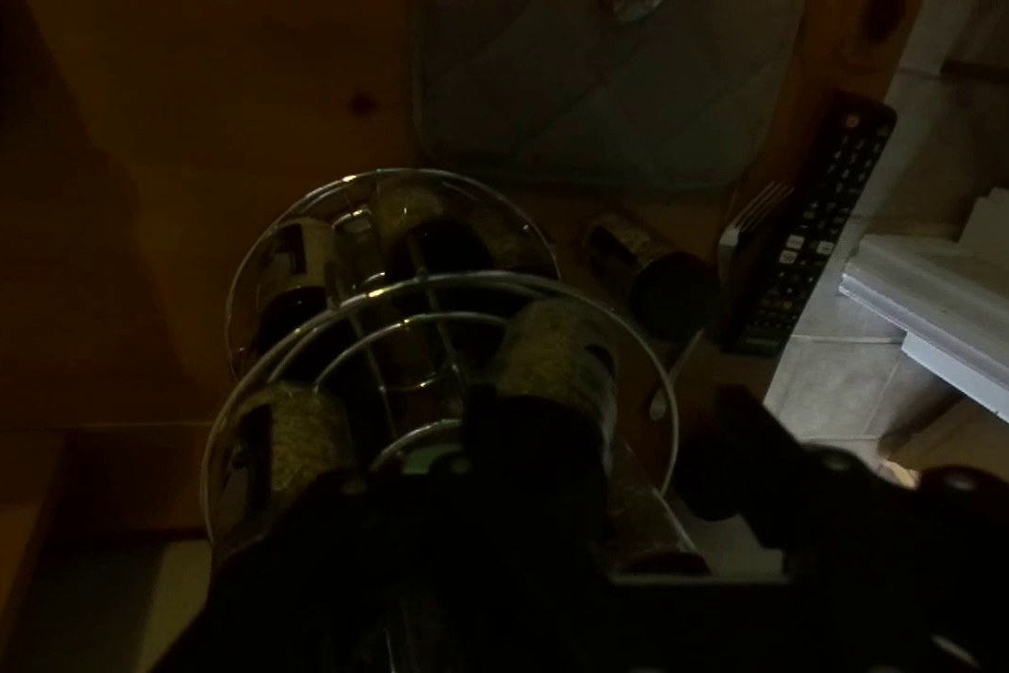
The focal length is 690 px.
### From the middle of the image, which direction, left or right, should a sideways sweep go so that it meets the remote on its way to the border?
right

### To keep the remote in view, which half of the photo should you cover, the right or left?
left

